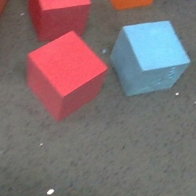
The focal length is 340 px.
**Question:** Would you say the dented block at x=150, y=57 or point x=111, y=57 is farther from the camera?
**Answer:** Point x=111, y=57 sits farther back.

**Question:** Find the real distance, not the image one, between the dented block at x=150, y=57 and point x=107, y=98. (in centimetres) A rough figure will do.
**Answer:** Just about 7 cm.

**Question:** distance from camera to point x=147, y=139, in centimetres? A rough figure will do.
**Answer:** The depth is 38 cm.

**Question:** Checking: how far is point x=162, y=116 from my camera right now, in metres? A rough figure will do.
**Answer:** Close to 0.40 m.

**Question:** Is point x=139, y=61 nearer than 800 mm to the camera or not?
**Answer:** yes

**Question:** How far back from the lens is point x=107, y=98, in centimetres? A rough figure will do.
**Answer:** 39 cm or so.

